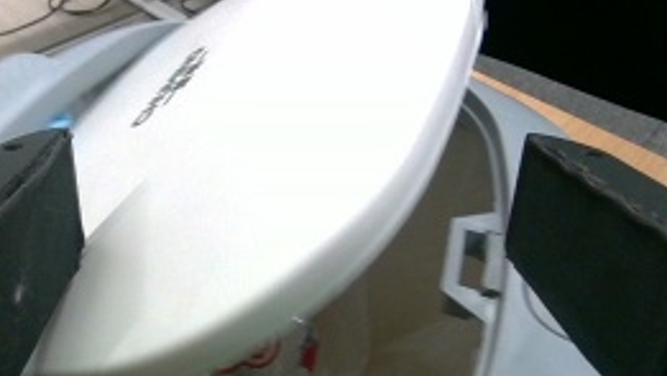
Looking through the camera, point (387, 315) is about 29 cm away.
The range from the camera to point (185, 6) is 193 cm.
Point (497, 131) is at a depth of 19 cm.
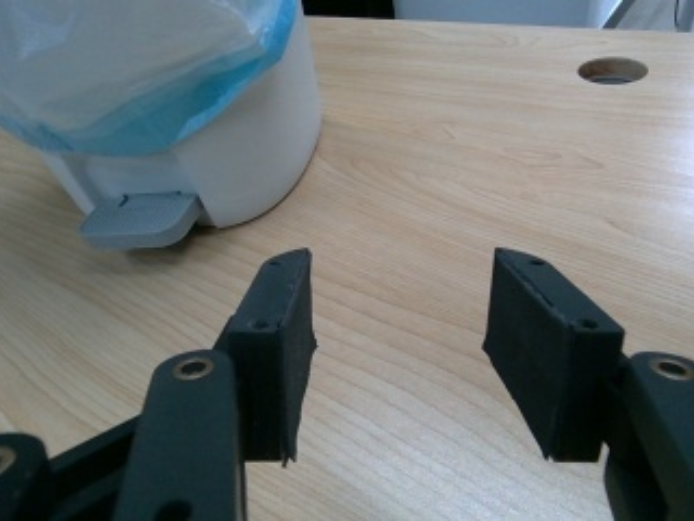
Looking through the camera, point (525, 107) is about 35 cm away.
The range from the camera to point (148, 207) is 28 cm.
Point (11, 289) is at a depth of 30 cm.
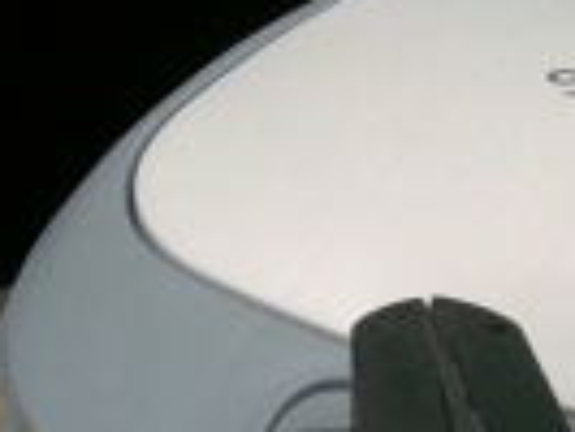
Looking through the camera, point (226, 334) is about 13 cm away.
The range from the camera to point (546, 32) is 20 cm.
Point (326, 79) is at a depth of 19 cm.
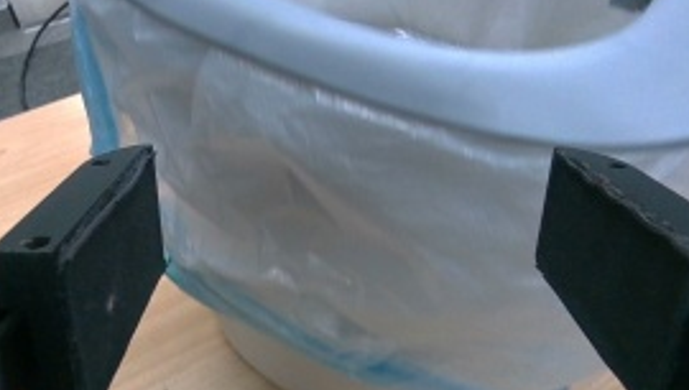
Looking through the camera, point (21, 179) is about 41 cm away.
The range from the camera to point (16, 169) is 42 cm.
Point (80, 31) is at a depth of 16 cm.
